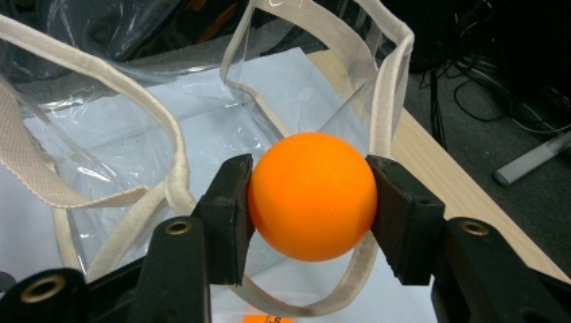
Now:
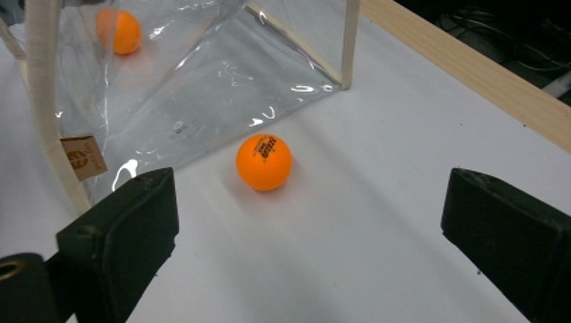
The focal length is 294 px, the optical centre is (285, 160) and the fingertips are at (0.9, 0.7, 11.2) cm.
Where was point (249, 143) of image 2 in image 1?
[256, 318]
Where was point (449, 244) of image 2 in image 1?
out of view
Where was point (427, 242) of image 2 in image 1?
out of view
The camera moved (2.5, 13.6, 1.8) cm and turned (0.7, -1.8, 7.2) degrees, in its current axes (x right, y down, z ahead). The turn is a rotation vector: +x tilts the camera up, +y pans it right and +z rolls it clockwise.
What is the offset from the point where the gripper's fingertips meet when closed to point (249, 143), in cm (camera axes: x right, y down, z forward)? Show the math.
In image 1: (256, 318)
Lens distortion: small
With the camera's turn undone = (256, 318) rotated by (-0.7, 1.8, -7.2) degrees = (285, 324)
Parallax in y = 324 − 143 = 181 px
Pixels from centre = 324 − 160 = 164 px
Depth = (focal length × move down − pixels from centre × move ahead) / parallax = (294 × 13.6 − 164 × 1.8) / 181 = (3998.4 − 295.2) / 181 = 3703.2 / 181 = 20.5 cm
Right of the camera = (x − centre x) × depth / focal length = (249 − 285) × 20.5 / 294 = -2.5 cm
Down from the camera = (y − centre y) × depth / focal length = (143 − 160) × 20.5 / 294 = -1.2 cm
From the fingertips = (right, down, depth) − fingertips = (-2.5, -1.2, 20.5) − (0.9, 0.7, 11.2) = (-3.4, -1.9, 9.3) cm
Is that point where the fingertips would close? no
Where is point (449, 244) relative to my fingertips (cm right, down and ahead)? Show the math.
In image 1: out of view, so can't triangulate
Estimated depth ≈ 20.1 cm
Right of the camera = (x − centre x) × depth / focal length = (449 − 285) × 20.1 / 294 = 11.2 cm
Down from the camera = (y − centre y) × depth / focal length = (244 − 160) × 20.1 / 294 = 5.7 cm
From the fingertips = (right, down, depth) − fingertips = (11.2, 5.7, 20.1) − (0.9, 0.7, 11.2) = (10.3, 5.0, 8.9) cm
Is that point where the fingertips would close? no
